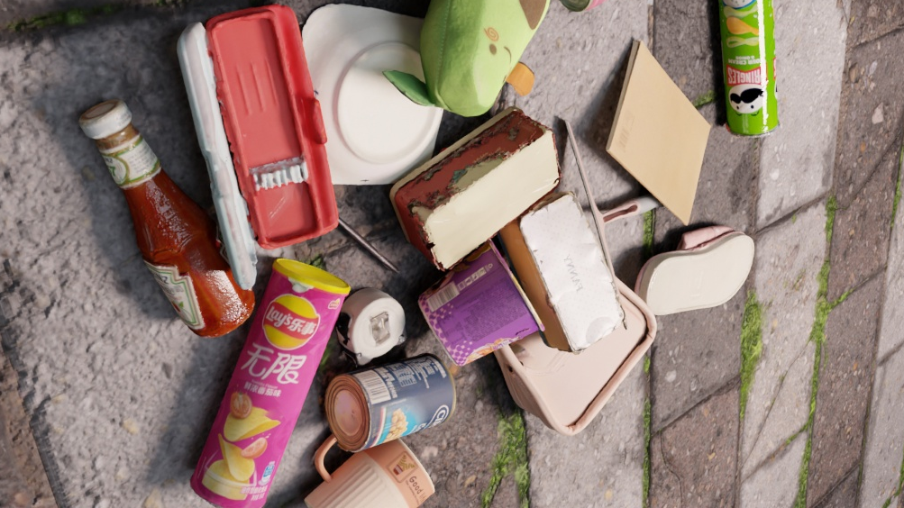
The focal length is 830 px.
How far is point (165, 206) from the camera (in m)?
0.613
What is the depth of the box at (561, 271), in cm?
90.7
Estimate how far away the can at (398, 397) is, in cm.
82.3
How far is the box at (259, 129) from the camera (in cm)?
64.7
